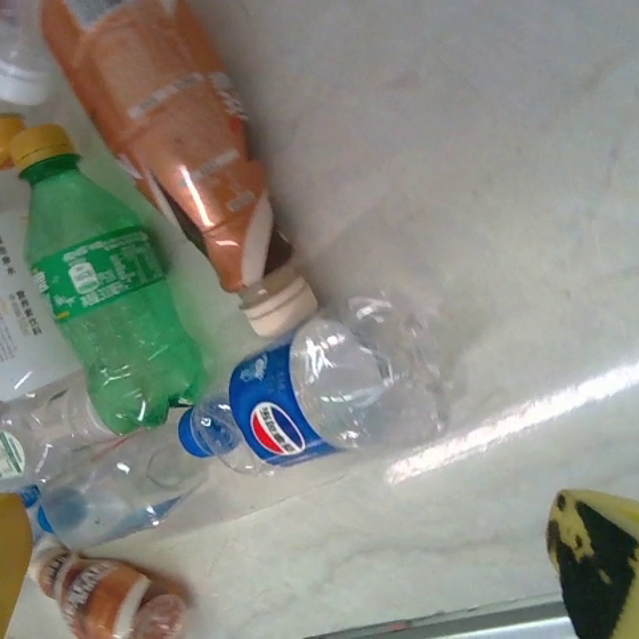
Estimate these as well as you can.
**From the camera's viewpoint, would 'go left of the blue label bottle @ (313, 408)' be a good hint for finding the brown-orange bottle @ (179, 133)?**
Yes.

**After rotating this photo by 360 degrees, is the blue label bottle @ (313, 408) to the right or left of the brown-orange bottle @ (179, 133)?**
Right.

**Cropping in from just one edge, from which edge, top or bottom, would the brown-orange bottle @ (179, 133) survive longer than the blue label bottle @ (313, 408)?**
Bottom.

